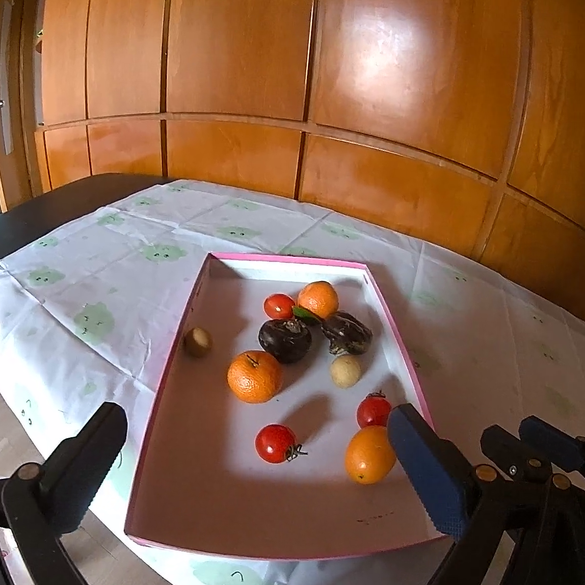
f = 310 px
If this photo were flipped top to bottom, would the orange near (254, 371) appear to the right or left of the tomato near (373, 410)? Answer: left
Is the orange near (254, 371) the wrong answer to 'which is more to the left in this image, the orange near (254, 371) or the small tan fruit near (345, 371)?' Answer: no
